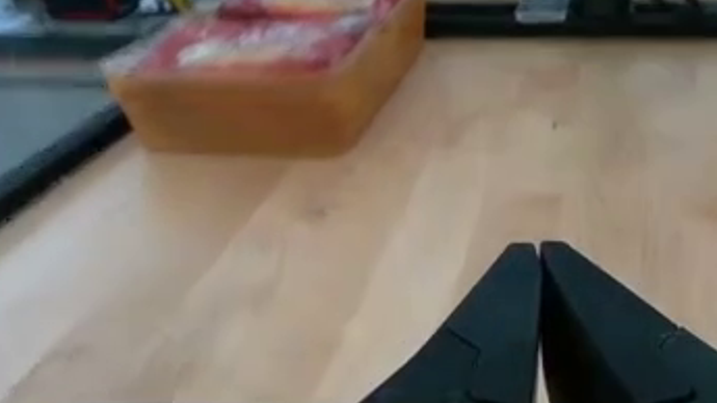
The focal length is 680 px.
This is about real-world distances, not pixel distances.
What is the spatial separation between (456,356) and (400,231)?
33.1 centimetres

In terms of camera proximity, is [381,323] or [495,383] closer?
[495,383]

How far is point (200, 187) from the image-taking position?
0.481m

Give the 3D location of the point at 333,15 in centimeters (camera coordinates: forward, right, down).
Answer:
(56.0, -1.9, -15.3)

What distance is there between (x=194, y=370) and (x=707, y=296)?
0.247 meters

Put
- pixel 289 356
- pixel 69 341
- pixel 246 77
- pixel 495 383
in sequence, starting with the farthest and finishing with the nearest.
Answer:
pixel 246 77, pixel 69 341, pixel 289 356, pixel 495 383

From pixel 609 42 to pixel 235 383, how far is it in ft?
1.549

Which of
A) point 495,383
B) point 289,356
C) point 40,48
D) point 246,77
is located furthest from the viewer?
point 40,48

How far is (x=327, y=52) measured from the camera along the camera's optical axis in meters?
0.468

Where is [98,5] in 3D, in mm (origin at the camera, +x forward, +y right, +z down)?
(3970, -1416, -1096)

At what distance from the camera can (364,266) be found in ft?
1.235

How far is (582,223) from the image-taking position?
0.376 metres

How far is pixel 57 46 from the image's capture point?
3772 mm

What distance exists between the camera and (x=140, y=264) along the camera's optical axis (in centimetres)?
41.4

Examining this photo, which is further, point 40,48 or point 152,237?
point 40,48

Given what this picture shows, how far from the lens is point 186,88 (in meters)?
0.488

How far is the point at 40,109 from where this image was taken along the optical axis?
9.990ft

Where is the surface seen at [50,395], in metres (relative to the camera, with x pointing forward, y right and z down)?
(0.336, -0.136, 0.087)

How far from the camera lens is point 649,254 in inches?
13.48

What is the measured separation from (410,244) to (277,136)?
0.151m

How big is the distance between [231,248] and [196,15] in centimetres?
27.4

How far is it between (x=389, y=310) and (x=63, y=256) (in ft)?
0.686

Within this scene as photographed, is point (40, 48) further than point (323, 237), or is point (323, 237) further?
point (40, 48)
